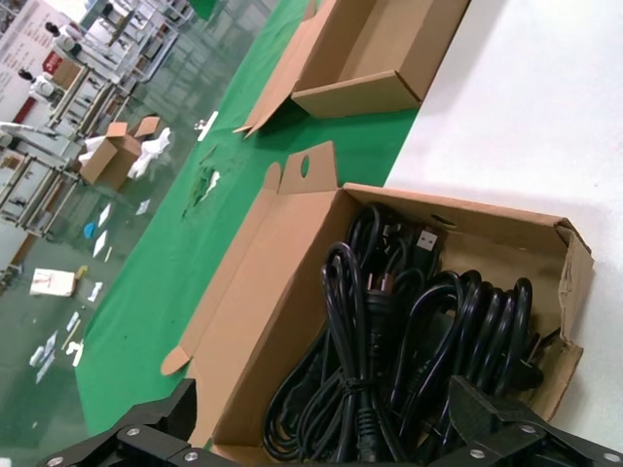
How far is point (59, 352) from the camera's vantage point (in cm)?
325.3

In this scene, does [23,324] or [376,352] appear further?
[23,324]

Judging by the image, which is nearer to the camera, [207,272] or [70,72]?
[207,272]

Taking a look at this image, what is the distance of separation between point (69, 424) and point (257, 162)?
110.71 inches

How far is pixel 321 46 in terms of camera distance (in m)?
0.514

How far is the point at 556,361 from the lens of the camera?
0.689 feet

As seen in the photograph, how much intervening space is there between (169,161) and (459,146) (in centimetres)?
360.8

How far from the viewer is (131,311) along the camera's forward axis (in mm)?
672

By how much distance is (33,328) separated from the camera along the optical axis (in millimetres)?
4161

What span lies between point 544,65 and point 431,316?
0.743 ft

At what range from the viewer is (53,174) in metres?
6.449

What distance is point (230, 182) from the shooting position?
629 mm

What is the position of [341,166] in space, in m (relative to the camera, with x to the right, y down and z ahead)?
(0.037, -0.075, 0.442)

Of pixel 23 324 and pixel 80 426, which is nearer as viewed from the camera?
pixel 80 426

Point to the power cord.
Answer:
(355, 351)

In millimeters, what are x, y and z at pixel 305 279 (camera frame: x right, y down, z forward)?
(-3, 41, 329)

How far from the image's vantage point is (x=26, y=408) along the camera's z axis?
3.186m

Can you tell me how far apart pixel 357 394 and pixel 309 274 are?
0.130 meters
